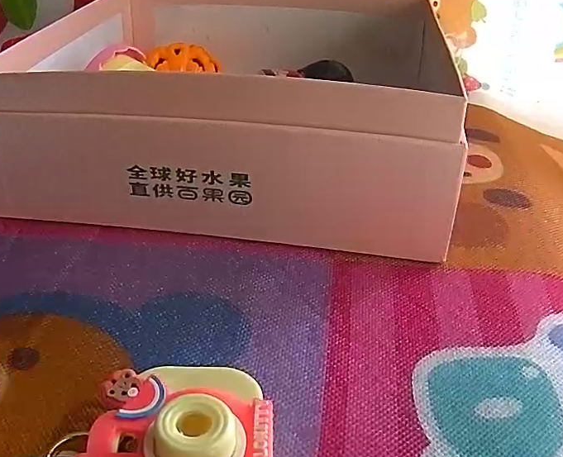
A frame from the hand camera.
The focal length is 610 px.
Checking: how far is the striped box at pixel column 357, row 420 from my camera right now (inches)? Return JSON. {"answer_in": null}
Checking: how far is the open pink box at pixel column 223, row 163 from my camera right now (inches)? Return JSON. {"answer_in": 8.9}
